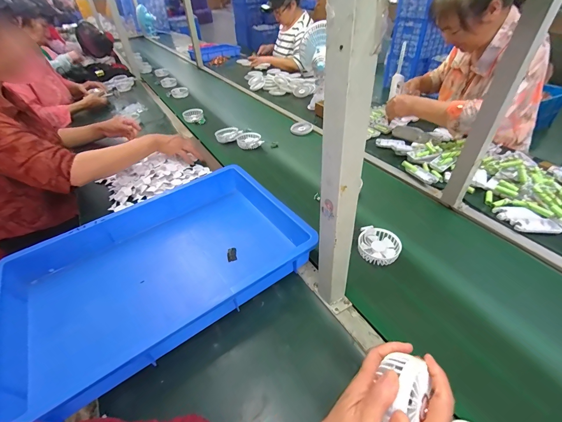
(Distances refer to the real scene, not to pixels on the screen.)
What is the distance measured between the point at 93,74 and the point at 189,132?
3.248 ft

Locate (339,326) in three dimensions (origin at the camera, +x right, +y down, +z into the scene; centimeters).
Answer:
(10.6, 20.9, 49.8)

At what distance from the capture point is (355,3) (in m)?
0.233

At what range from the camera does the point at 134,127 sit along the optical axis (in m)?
1.071

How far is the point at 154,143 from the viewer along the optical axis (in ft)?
2.723

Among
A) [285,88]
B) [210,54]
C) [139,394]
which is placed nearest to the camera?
[139,394]

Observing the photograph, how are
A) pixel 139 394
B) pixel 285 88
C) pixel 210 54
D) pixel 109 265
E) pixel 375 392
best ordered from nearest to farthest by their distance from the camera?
pixel 375 392
pixel 139 394
pixel 109 265
pixel 285 88
pixel 210 54

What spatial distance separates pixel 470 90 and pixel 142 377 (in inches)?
46.05

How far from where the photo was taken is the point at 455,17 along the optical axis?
796mm

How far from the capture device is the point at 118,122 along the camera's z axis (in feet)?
3.394

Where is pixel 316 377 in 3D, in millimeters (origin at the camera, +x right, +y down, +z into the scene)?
(57, 267, 444)

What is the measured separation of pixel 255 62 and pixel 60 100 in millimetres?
1038

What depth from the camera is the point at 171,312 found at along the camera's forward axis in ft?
2.074

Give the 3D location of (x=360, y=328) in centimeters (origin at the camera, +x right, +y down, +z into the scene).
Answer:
(14.2, 20.8, 48.9)

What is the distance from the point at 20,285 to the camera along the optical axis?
58.0 centimetres

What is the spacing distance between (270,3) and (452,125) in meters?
1.379

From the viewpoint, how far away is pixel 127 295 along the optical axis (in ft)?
1.982

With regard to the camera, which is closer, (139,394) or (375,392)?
(375,392)

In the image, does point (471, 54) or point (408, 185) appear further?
point (471, 54)

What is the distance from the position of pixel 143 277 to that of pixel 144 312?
0.077 meters

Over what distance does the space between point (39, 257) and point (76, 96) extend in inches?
43.42

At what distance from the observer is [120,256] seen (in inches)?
25.69

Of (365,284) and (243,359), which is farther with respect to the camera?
(365,284)
